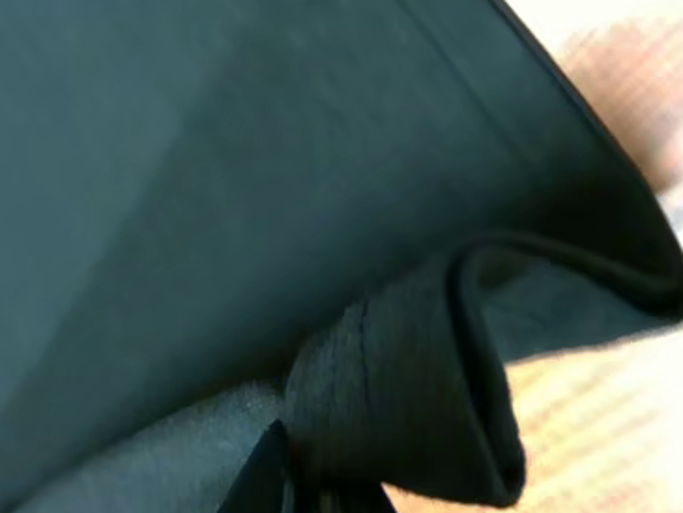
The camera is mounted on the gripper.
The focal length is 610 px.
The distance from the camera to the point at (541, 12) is one hundred forty-one millimetres.
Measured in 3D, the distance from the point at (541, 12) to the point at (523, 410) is one hundred twenty-seven millimetres.
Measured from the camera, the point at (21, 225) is two hundred eighty-two millimetres away.
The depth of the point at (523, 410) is two hundred eight millimetres.
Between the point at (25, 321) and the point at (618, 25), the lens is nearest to the point at (618, 25).
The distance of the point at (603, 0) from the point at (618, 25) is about six millimetres.
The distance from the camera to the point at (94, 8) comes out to one hundred ninety-five millimetres.
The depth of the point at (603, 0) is one hundred thirty-five millimetres.
